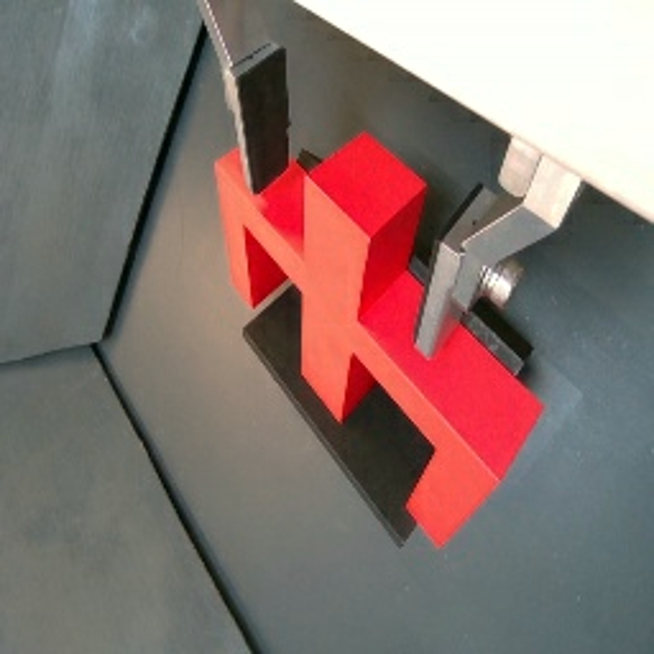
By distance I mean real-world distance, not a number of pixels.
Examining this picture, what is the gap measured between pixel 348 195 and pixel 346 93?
4.75 inches

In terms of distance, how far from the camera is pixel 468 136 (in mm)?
197

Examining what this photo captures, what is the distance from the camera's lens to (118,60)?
0.920ft

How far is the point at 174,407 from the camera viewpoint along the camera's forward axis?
31.9 centimetres

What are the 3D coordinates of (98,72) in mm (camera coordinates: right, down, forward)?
(-158, -136, 282)

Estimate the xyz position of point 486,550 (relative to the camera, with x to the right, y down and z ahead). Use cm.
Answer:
(8.4, 8.5, 19.9)

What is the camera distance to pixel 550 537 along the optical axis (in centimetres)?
18.4

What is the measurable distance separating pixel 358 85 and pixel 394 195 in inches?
4.59

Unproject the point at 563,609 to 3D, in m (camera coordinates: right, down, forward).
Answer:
(0.112, 0.098, 0.182)

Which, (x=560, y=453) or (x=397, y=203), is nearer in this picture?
(x=397, y=203)

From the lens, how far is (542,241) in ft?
0.595

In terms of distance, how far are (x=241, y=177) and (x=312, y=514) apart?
16.1 centimetres

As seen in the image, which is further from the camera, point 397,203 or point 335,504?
point 335,504

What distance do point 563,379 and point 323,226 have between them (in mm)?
124

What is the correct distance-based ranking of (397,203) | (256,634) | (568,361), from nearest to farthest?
1. (397,203)
2. (568,361)
3. (256,634)

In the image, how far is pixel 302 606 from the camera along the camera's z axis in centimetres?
26.0

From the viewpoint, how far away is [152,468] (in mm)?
326

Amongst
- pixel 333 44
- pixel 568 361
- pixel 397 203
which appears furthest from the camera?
pixel 333 44

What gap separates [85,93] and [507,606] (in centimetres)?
36.1

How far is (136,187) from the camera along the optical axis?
0.311 metres

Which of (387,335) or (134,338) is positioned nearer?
(387,335)

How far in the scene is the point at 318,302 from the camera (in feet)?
0.550

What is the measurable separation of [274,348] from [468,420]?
0.384 feet
